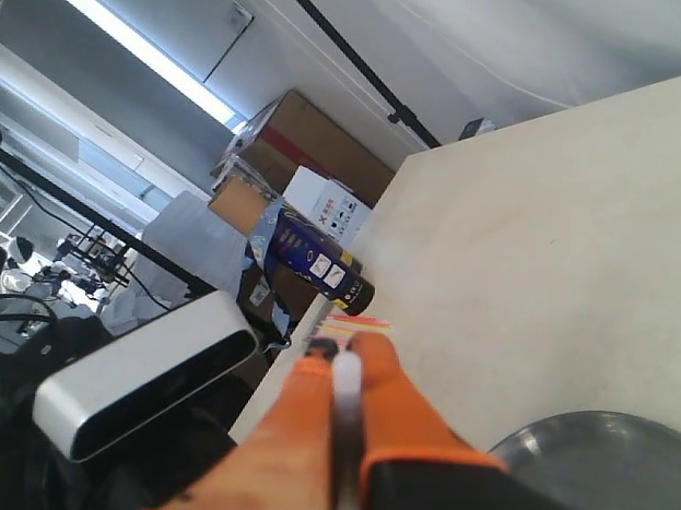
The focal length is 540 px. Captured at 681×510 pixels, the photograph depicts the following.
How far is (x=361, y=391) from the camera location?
0.093 m

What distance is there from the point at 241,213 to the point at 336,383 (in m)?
0.741

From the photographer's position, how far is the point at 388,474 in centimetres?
6.9

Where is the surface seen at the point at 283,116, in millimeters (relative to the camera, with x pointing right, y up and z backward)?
(-231, 565, -2169)

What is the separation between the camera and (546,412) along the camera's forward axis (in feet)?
1.469

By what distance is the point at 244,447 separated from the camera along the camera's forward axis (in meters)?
0.077

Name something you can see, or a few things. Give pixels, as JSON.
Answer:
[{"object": "stick", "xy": [345, 388]}, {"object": "plate", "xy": [606, 450]}]

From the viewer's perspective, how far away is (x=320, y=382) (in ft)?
0.312

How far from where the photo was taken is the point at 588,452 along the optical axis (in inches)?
15.43

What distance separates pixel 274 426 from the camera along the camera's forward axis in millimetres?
82

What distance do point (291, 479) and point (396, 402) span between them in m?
0.025

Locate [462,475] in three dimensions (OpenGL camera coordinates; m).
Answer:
(0.015, -0.027, -0.068)

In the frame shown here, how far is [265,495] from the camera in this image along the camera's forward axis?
6.4 centimetres

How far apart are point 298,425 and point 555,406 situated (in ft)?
1.354
